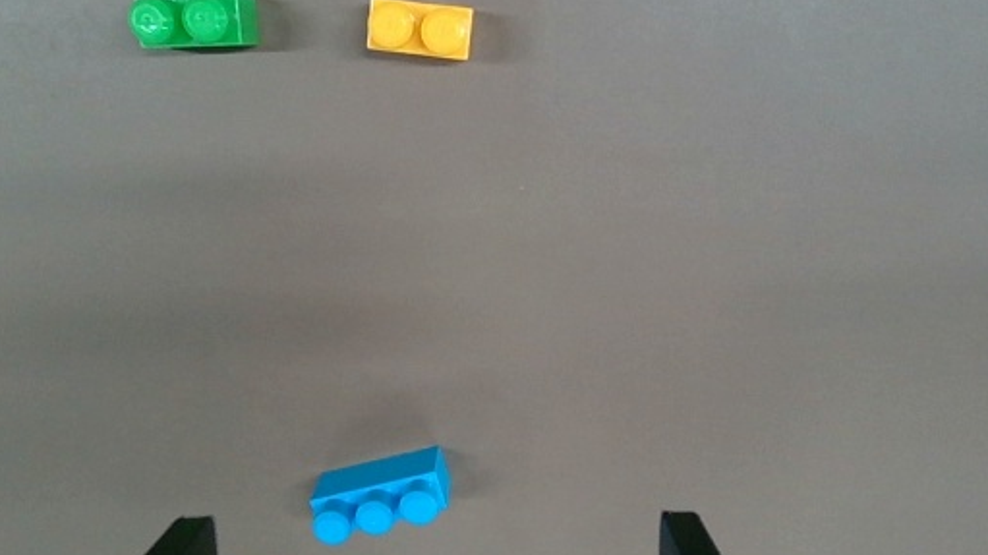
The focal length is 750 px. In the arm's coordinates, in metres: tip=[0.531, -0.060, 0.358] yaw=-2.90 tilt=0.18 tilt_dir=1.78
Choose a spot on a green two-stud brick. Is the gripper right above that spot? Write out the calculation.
Green two-stud brick: at (205, 18)
Spot straight below the gripper: (476, 194)
Gap right in the picture ≈ -0.154 m
Gap up in the picture ≈ 0.118 m
Picture right, in the arm's axes = (cos(yaw), sin(yaw)) = (cos(-2.90), sin(-2.90)) = (-0.971, -0.239)
Picture up, in the arm's axes = (-sin(yaw), cos(yaw)) = (0.239, -0.971)
Move = gap right * picture right + gap up * picture up = -0.154 * (-0.971, -0.239) + 0.118 * (0.239, -0.971) = (0.178, -0.078) m
Goal = tip + move = (0.531, -0.060) + (0.178, -0.078) = (0.709, -0.138) m
Length of the move = sqrt(0.178^2 + (-0.078)^2) = 0.194 m
Lined up (within 0.02 m)? 0.194 >= 0.02, so no
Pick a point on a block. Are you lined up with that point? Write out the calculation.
Block: at (370, 496)
Spot straight below the gripper: (476, 194)
Gap right in the picture ≈ -0.081 m
Gap up in the picture ≈ -0.213 m
Picture right, in the arm's axes = (cos(yaw), sin(yaw)) = (cos(-2.90), sin(-2.90)) = (-0.971, -0.239)
Picture up, in the arm's axes = (-sin(yaw), cos(yaw)) = (0.239, -0.971)
Move = gap right * picture right + gap up * picture up = -0.081 * (-0.971, -0.239) + (-0.213) * (0.239, -0.971) = (0.028, 0.226) m
Goal = tip + move = (0.531, -0.060) + (0.028, 0.226) = (0.559, 0.166) m
Length of the move = sqrt(0.028^2 + 0.226^2) = 0.228 m
Lined up (within 0.02 m)? 0.228 >= 0.02, so no
